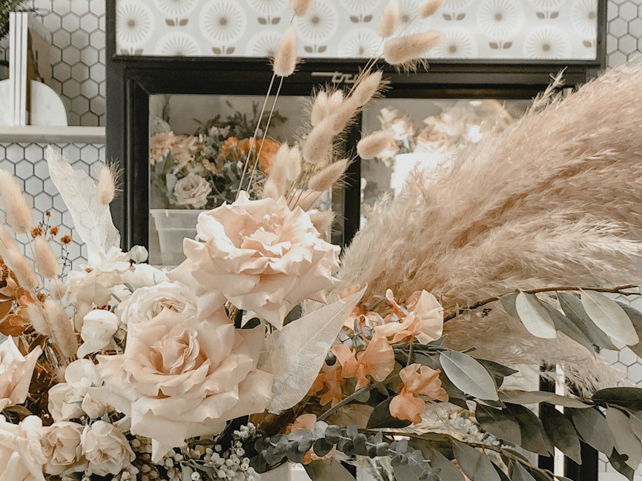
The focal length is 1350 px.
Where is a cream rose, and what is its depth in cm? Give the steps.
Location: (187, 376)
Edges: (108, 390), (256, 362)
Size in pixels = sqrt((256 - 108)**2 + (390 - 362)**2) = 151 px
Real size ~ 10.7 cm
Depth = focal length * real size / size in pixels = 1350 * 10.7 / 151 = 95.7 cm
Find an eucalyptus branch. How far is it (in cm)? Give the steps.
Location: (540, 290)
Edges: (443, 318), (637, 284)
Size in pixels = sqrt((637 - 443)**2 + (318 - 284)**2) = 197 px
Real size ~ 15.0 cm
Depth = focal length * real size / size in pixels = 1350 * 15.0 / 197 = 102.8 cm
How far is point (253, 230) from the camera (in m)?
0.953
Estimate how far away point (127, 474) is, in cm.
101.4
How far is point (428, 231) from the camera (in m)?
1.030
